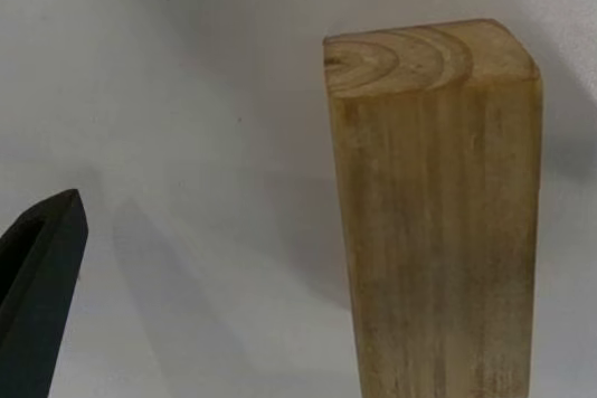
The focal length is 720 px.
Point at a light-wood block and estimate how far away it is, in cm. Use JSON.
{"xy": [435, 86], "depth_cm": 9.8}
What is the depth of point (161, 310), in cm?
15.5
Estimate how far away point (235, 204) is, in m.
0.141
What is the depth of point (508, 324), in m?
0.119
